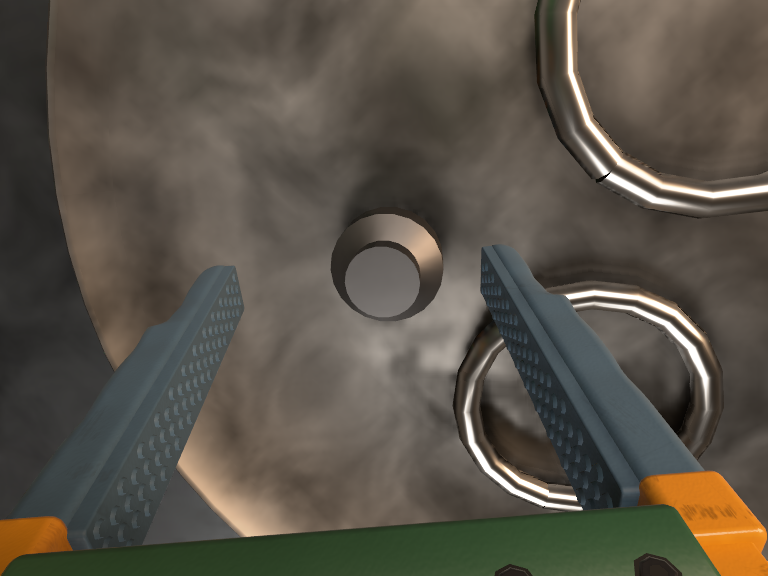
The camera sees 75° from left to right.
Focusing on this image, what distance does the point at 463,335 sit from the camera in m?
0.253

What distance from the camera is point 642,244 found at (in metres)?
0.228

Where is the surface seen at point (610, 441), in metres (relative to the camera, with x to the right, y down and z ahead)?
(0.038, 0.026, 0.084)

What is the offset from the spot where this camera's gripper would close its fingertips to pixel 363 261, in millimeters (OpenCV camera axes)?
(-1, -8, 41)

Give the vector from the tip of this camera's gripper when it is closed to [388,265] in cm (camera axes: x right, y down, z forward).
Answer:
(1.0, -0.6, 4.0)

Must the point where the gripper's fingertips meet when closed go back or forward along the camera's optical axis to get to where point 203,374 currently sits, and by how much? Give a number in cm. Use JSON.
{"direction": "back", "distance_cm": 4.1}

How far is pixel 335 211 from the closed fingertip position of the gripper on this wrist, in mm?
78

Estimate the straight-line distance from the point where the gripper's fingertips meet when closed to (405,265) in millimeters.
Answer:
44

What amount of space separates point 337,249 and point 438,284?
0.049 meters

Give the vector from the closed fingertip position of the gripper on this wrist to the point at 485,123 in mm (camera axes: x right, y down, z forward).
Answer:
(52, -68, 49)

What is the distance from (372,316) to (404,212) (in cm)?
5.1

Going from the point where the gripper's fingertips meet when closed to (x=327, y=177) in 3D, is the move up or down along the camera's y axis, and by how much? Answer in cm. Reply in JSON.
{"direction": "up", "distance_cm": 4.8}

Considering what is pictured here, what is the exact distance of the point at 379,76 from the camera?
0.706 feet

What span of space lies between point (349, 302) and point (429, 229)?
0.050 meters

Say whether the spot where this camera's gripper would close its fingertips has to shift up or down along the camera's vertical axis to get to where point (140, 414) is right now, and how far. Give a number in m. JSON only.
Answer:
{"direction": "down", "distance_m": 0.028}

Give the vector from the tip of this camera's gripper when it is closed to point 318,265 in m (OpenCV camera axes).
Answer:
(-0.025, -0.008, 0.079)

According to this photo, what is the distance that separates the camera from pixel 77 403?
30.4 centimetres

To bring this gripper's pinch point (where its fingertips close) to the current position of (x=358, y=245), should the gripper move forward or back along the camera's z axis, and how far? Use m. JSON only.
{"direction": "forward", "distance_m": 0.050}

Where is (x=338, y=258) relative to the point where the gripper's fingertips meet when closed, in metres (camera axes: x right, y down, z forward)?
(-0.013, -0.010, 0.057)

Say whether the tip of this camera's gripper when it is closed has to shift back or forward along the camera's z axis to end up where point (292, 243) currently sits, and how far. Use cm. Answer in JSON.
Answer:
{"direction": "forward", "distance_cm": 7.3}
